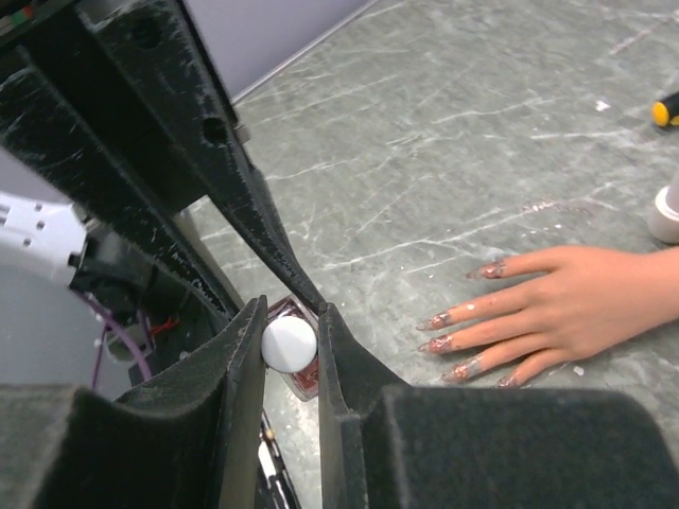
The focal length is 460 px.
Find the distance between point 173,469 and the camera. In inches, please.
2.0 in.

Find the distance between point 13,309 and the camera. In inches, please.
24.7 in.

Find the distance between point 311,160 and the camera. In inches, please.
21.9 in.

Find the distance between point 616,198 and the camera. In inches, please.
16.4 in.

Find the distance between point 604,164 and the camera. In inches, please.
17.0 in.

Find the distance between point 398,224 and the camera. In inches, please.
18.9 in.

